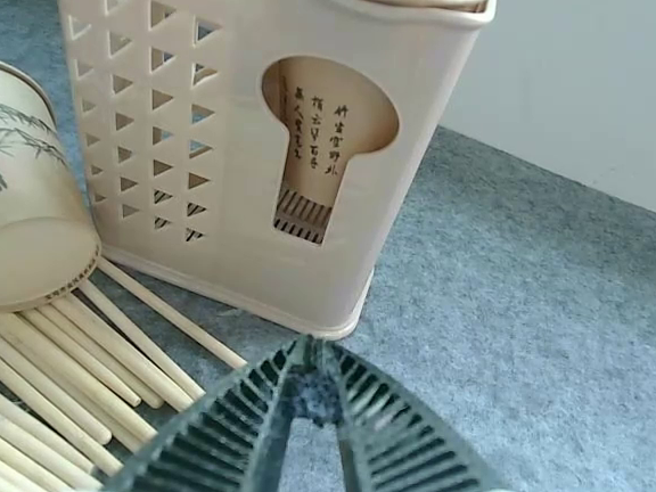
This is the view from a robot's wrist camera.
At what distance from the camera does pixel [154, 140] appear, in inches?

8.2 inches

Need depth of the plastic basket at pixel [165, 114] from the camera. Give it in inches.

7.7 inches

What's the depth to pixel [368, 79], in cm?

16.6 centimeters

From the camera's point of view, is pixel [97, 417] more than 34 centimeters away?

nope

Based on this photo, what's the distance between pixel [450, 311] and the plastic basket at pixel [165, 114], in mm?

179 millimeters

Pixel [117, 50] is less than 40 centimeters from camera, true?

yep

